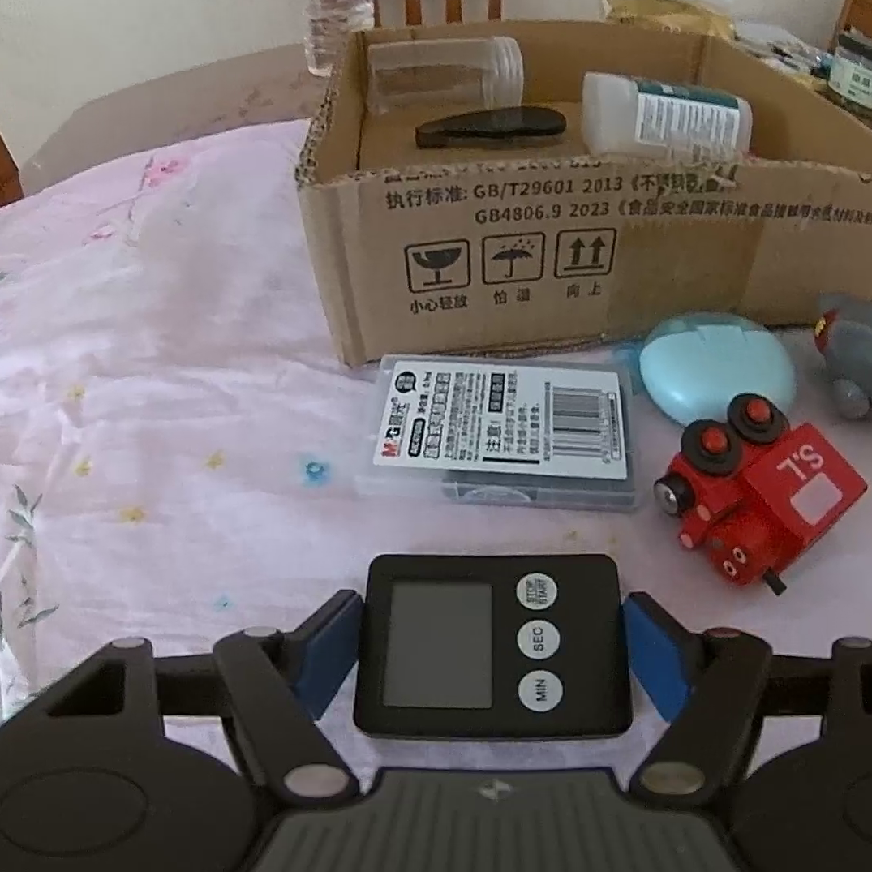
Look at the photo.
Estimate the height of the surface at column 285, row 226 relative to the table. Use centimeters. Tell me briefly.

Its height is 0.0 centimetres.

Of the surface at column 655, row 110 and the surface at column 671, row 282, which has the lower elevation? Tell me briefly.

The surface at column 671, row 282 is lower.

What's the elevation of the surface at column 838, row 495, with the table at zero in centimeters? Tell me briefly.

Its height is 2.6 centimetres.

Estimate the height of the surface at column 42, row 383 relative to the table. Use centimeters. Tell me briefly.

Its height is 0.0 centimetres.

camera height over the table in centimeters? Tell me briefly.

It's 15.2 centimetres up.

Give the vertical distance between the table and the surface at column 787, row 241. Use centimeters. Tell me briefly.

It's 4.8 centimetres up.

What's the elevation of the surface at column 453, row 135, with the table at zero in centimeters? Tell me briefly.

Its height is 2.1 centimetres.

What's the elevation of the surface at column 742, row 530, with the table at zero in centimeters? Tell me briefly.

Its height is 2.0 centimetres.

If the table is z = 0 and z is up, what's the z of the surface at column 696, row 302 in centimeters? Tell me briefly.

Its height is 2.0 centimetres.

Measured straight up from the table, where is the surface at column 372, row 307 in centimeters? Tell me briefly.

Its height is 2.8 centimetres.

